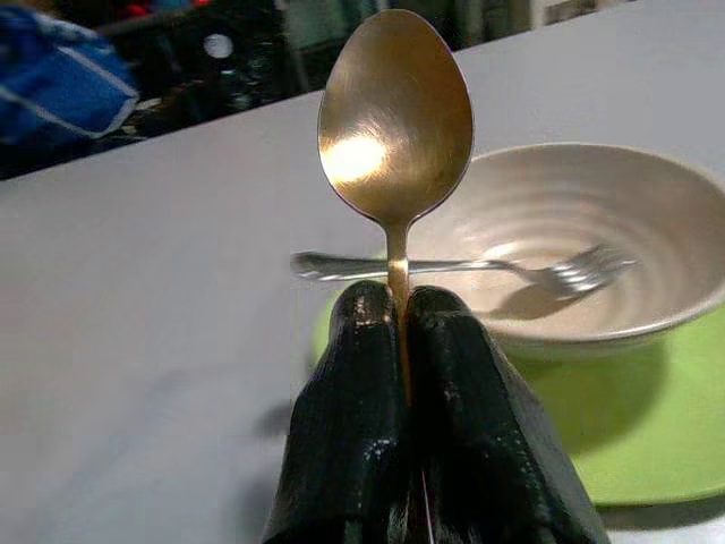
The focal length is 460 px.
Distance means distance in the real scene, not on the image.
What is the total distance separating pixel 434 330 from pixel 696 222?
17.9 cm

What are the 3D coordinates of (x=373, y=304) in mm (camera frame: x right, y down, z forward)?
(2, 7, 82)

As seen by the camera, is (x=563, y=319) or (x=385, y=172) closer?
(x=385, y=172)

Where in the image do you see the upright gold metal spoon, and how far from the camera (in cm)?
[395, 113], 12.6 cm

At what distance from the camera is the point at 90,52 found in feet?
2.73

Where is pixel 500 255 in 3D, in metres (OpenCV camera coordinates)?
(0.074, -0.006, 0.248)

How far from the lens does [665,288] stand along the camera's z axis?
0.645ft

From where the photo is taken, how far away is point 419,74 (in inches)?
4.93

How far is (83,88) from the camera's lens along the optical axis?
76.7 cm

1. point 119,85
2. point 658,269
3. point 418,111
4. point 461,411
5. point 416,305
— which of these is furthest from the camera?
point 119,85

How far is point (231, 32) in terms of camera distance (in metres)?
0.93

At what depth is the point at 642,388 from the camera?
19.4 cm

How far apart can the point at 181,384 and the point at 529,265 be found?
203mm

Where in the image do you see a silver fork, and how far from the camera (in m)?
(453,269), 0.229 m

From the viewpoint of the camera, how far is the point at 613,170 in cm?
23.2

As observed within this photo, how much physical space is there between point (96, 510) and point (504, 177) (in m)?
0.26

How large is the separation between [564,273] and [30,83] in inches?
33.73

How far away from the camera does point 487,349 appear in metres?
0.07

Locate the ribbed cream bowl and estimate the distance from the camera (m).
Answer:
(634, 243), 0.220 m

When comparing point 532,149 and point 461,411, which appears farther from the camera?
point 532,149
